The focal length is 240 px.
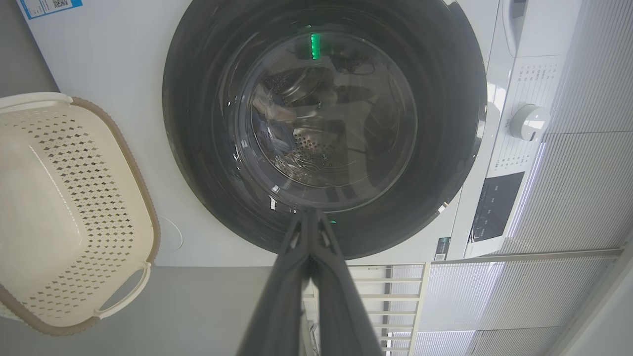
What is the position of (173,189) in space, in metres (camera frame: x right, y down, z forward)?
(-0.261, 0.033, 0.440)

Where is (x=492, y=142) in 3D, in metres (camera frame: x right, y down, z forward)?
(0.271, -0.046, 0.362)

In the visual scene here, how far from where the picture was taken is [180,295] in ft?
2.115

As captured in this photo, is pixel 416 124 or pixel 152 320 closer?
pixel 416 124

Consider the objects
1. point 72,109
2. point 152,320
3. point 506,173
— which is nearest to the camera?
point 72,109

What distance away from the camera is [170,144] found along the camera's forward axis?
361mm

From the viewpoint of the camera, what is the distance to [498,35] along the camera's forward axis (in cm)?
29.0

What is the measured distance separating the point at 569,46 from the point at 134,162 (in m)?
0.661

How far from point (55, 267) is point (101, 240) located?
7.0 cm

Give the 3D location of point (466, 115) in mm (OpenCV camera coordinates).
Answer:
(198, -74, 312)

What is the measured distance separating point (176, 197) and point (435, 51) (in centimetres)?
47.7

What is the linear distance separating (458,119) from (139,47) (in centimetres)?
45.2

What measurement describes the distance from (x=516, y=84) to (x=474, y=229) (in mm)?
261

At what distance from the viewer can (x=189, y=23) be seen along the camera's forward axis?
0.286 meters

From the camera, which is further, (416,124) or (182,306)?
(182,306)

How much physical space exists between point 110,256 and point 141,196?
0.381ft

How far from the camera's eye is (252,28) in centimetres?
29.6

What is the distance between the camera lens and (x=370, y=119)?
387mm

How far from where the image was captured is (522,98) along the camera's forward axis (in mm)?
331

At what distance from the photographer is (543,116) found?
33.0cm

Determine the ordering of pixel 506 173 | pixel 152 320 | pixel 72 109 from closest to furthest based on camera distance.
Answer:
1. pixel 72 109
2. pixel 506 173
3. pixel 152 320

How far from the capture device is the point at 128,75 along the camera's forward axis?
348 millimetres

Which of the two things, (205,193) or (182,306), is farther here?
(182,306)
